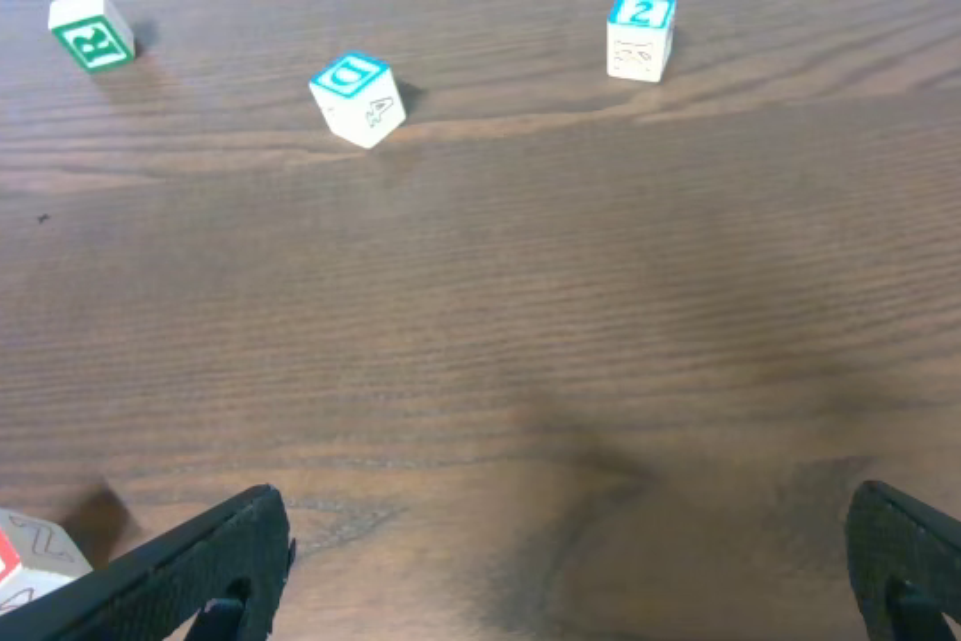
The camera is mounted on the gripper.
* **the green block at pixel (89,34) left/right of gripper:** Left.
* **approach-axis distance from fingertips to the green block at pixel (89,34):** 11.7 in.
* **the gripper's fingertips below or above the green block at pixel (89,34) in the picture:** Below.
